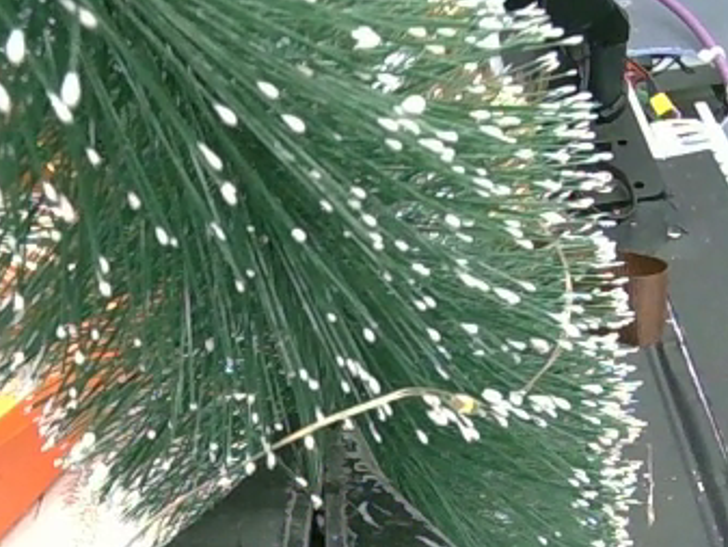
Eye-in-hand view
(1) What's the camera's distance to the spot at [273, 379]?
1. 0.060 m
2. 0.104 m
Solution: 2
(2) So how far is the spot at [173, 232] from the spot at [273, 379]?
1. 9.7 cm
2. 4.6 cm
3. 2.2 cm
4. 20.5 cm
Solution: 3
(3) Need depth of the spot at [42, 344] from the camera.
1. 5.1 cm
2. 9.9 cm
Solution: 2
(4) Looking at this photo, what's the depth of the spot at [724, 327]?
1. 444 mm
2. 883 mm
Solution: 1
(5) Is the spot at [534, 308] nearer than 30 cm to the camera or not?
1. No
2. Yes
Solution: 2
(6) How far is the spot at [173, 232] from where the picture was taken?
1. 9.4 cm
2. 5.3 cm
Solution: 1
